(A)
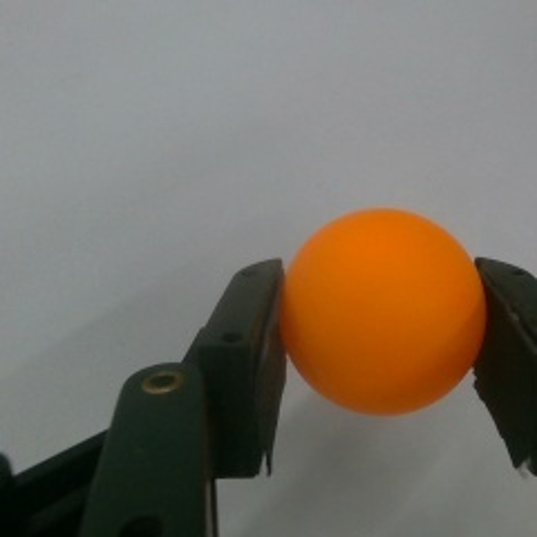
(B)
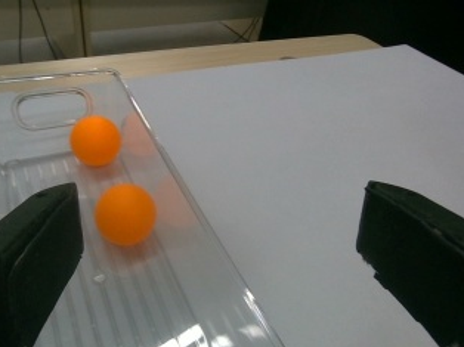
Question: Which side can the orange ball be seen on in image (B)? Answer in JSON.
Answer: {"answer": "left"}

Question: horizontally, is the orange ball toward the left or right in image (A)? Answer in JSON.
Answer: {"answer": "right"}

